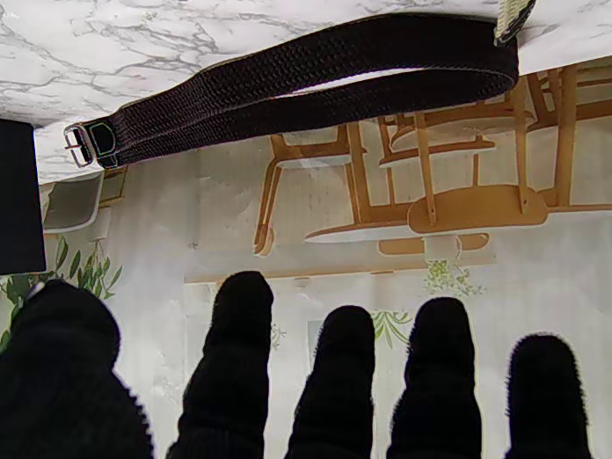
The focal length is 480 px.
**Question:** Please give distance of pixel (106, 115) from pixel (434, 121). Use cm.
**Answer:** 42.5 cm

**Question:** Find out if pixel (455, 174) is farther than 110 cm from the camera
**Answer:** No

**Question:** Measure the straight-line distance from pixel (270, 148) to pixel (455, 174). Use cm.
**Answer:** 29.4 cm

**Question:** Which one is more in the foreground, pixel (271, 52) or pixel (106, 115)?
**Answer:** Pixel (271, 52)

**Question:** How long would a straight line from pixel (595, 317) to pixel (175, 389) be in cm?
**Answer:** 63.3 cm

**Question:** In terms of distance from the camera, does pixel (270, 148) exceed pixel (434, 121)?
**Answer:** Yes

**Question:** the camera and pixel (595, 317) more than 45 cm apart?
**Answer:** Yes

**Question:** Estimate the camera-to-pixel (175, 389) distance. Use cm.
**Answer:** 78.8 cm

